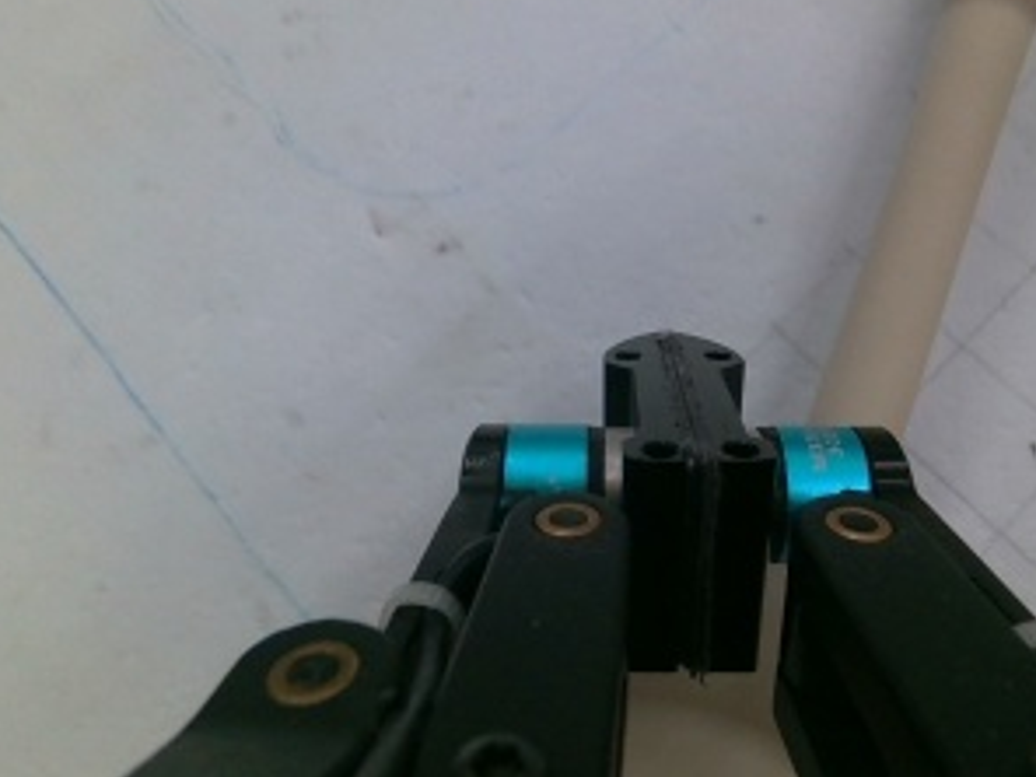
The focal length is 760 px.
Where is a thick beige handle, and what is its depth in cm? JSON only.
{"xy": [974, 15], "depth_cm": 13.8}
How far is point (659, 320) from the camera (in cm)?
13.5
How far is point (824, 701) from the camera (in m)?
0.06
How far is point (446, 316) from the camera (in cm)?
13.9
